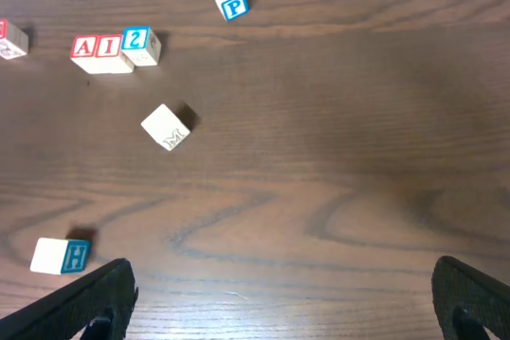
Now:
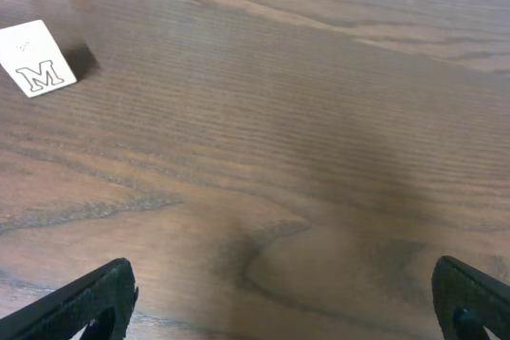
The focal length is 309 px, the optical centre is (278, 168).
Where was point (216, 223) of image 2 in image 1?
[299, 204]
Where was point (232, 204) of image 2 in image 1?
[306, 190]
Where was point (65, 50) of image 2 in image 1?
[177, 113]
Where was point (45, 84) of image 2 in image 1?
[176, 141]
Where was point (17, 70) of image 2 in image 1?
[163, 141]
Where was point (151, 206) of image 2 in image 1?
[258, 202]
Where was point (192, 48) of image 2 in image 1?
[251, 83]
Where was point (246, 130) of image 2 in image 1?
[303, 136]
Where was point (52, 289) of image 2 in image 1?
[223, 256]
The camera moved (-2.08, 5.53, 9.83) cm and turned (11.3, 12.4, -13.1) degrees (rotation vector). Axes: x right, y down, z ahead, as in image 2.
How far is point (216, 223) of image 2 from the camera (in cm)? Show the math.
Same point in image 1: (299, 204)
Lens distortion: small
With the camera's turn undone = (299, 204) rotated by (-11.3, -12.4, 13.1) degrees = (215, 265)
Shift in y = 265 - 223 = 42 px
Pixels from centre = 265 - 168 = 97 px
Depth = (focal length * move down - pixels from centre * move ahead) / shift = (309 * 5.53 - 97 * 9.83) / 42 = (1708.77 - 953.51) / 42 = 755.26 / 42 = 18.0 cm
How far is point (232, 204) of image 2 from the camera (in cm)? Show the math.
Same point in image 1: (306, 190)
Lens distortion: small
With the camera's turn undone = (306, 190) rotated by (-11.3, -12.4, 13.1) degrees = (226, 251)
Shift in y = 251 - 204 = 47 px
Pixels from centre = 251 - 168 = 83 px
Depth = (focal length * move down - pixels from centre * move ahead) / shift = (309 * 5.53 - 83 * 9.83) / 47 = (1708.77 - 815.89) / 47 = 892.88 / 47 = 19.0 cm
